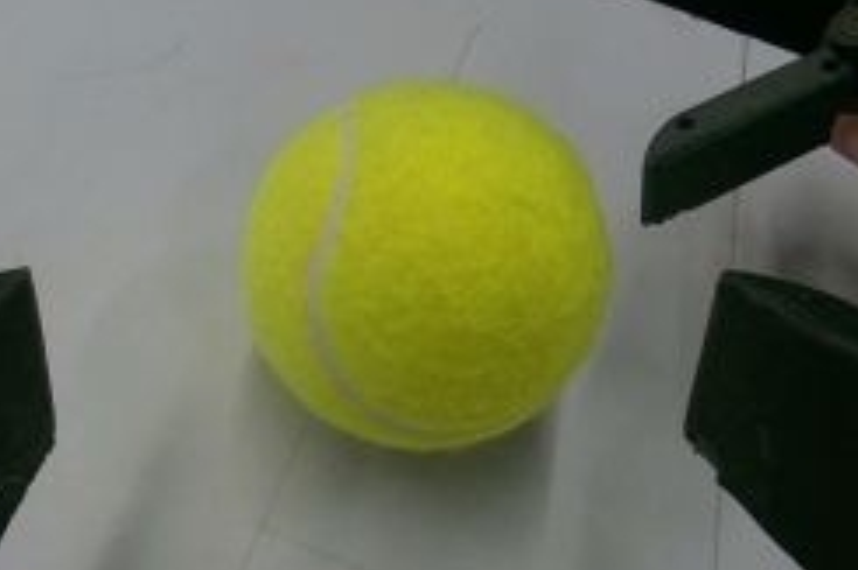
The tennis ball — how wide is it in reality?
about 60mm
